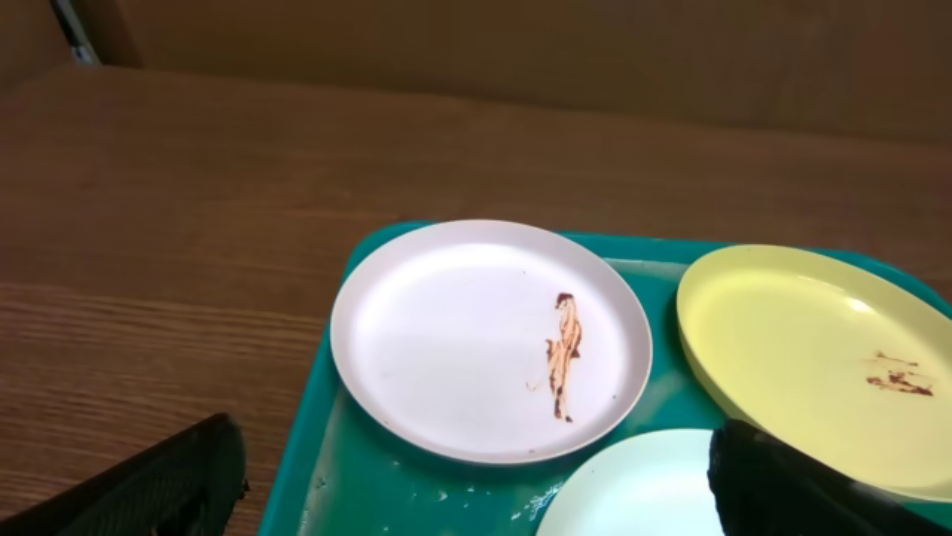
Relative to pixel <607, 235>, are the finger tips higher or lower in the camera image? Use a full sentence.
The finger tips are lower in the camera image.
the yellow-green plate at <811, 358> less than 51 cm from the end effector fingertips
yes
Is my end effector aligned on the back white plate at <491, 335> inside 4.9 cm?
no
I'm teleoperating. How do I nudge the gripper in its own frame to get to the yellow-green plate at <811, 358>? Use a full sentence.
Move 210 mm to the right, 110 mm down and 175 mm forward.
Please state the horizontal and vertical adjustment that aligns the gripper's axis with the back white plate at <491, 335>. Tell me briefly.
It's 9 mm to the right and 94 mm down.
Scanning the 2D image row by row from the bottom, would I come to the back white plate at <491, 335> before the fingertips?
No.
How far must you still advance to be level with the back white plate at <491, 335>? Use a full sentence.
The approach depth from the fingertips to the back white plate at <491, 335> is about 177 mm.
